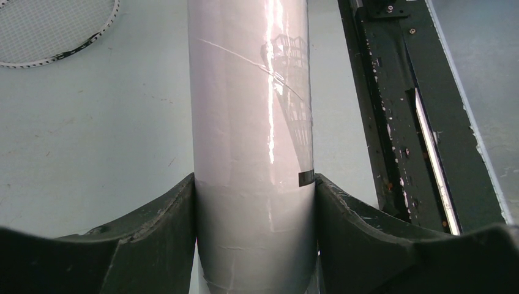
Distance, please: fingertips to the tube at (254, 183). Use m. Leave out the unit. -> 0.043
